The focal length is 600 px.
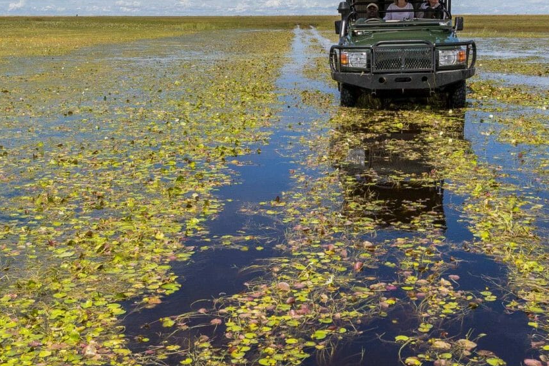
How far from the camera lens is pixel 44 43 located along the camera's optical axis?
52.4 metres

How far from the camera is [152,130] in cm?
1419

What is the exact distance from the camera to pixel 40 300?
5485 mm

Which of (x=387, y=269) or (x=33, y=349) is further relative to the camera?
(x=387, y=269)

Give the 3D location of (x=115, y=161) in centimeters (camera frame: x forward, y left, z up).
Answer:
(1104, 286, 36)

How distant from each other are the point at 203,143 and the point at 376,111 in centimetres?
570

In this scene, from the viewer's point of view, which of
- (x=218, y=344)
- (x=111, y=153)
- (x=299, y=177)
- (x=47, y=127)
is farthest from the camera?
(x=47, y=127)

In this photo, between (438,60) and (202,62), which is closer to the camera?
(438,60)

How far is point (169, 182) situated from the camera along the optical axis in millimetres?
9608

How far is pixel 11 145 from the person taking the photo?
12.6 m

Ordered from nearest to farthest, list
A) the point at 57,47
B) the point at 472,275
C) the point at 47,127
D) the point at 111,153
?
1. the point at 472,275
2. the point at 111,153
3. the point at 47,127
4. the point at 57,47

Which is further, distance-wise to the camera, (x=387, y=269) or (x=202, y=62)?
(x=202, y=62)

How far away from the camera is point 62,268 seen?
622 centimetres

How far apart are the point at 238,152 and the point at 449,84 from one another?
562 centimetres

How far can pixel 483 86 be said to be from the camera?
21627 mm

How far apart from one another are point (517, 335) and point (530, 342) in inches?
4.8

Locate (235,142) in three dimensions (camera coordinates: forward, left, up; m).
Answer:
(12.65, 0.80, 0.83)

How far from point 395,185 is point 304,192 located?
1422mm

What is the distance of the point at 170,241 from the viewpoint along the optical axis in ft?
22.9

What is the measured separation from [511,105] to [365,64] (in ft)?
19.2

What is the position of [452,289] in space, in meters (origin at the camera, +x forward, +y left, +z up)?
(5.39, -1.66, -0.99)

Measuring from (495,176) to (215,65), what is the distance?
2474 centimetres

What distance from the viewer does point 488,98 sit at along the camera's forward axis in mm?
18657
